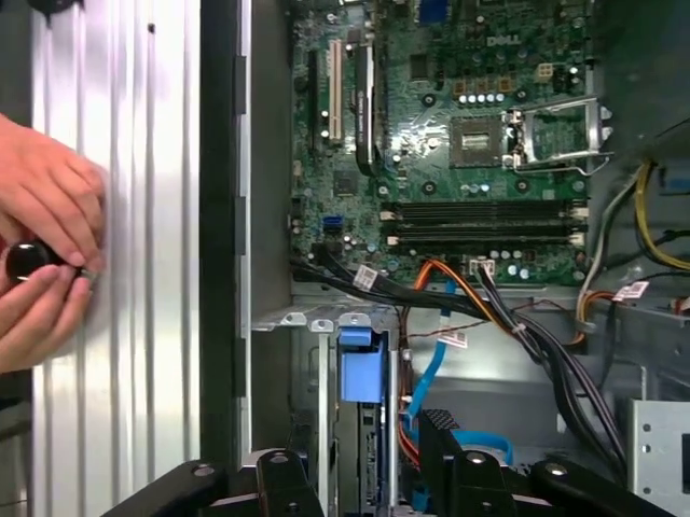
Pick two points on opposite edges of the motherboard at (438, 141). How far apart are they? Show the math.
Actual size ≈ 24.5 cm
Endpoints: (293, 140), (598, 143)
Apparent size = sqrt((598 - 293)^2 + (143 - 140)^2) = 305 px
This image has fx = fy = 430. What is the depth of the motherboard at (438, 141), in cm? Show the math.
Distance = focal length * actual size / apparent size = 430 * 24.5 / 305 = 34.5 cm
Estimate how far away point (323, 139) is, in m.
0.38
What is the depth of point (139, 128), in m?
0.43
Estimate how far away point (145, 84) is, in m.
0.43
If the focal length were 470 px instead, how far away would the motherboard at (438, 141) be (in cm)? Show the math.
Distance = focal length * actual size / apparent size = 470 * 24.5 / 305 = 37.8 cm
